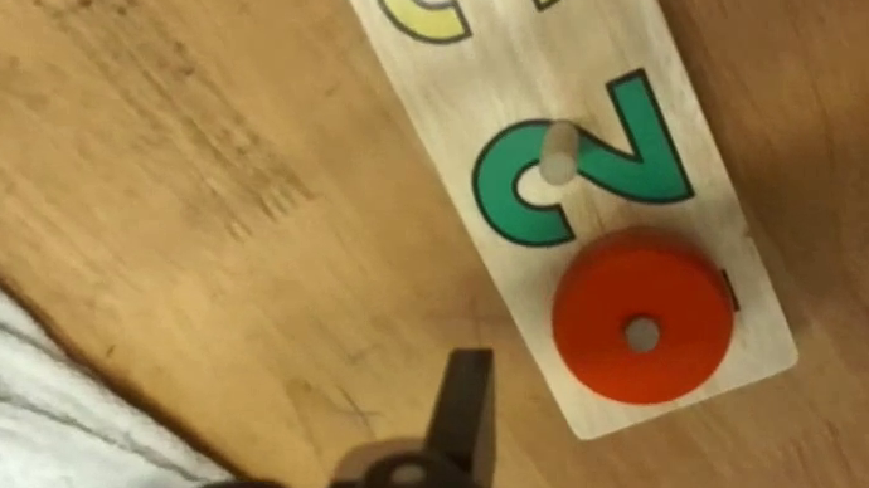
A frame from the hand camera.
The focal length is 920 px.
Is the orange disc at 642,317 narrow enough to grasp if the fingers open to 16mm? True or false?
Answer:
false
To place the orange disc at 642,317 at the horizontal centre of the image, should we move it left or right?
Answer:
left
